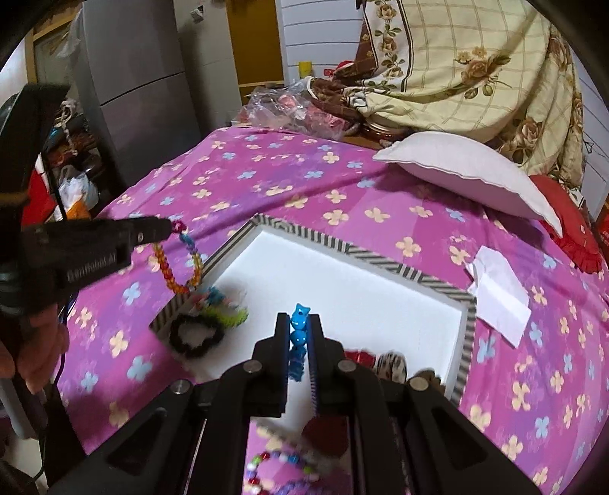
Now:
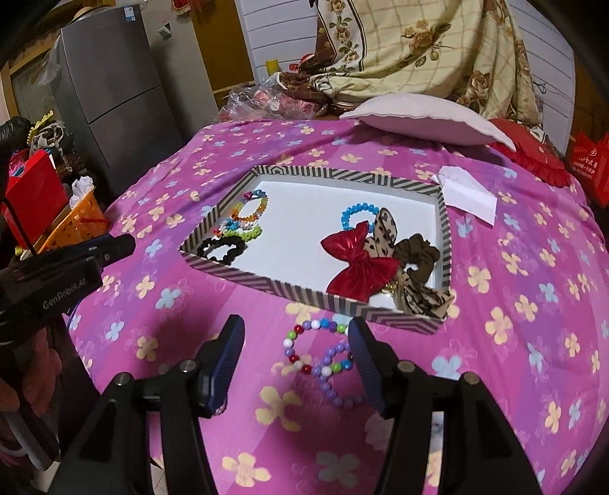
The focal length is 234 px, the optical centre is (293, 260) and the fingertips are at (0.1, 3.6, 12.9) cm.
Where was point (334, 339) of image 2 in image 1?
[299, 474]
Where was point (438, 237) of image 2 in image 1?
[455, 359]
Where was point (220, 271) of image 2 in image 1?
[192, 364]
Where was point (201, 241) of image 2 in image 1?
[176, 314]
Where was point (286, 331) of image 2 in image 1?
[252, 455]
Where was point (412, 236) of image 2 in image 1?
[424, 369]
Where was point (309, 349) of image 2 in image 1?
[273, 476]
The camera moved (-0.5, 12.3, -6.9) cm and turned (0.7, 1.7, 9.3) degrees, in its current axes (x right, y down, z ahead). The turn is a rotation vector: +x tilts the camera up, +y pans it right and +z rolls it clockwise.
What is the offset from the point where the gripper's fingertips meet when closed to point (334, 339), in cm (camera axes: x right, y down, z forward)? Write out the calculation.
In image 1: (299, 474)
Lens distortion: too large to triangulate
Depth by eye ≈ 22.1 cm
Right of the camera ≈ 4.0 cm
Down from the camera ≈ 7.9 cm
From the fingertips = (right, down, depth) - fingertips = (4.0, 7.9, 22.1) - (0.1, 3.6, 12.9) = (3.9, 4.3, 9.2) cm
Between the fingers? no
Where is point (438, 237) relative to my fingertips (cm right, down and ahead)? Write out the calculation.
In image 1: (455, 359)
Lens distortion: too large to triangulate
Depth by eye ≈ 26.9 cm
Right of the camera ≈ 19.5 cm
Down from the camera ≈ -3.1 cm
From the fingertips = (right, down, depth) - fingertips = (19.5, -3.1, 26.9) - (0.1, 3.6, 12.9) = (19.4, -6.7, 14.0) cm
Between the fingers? no
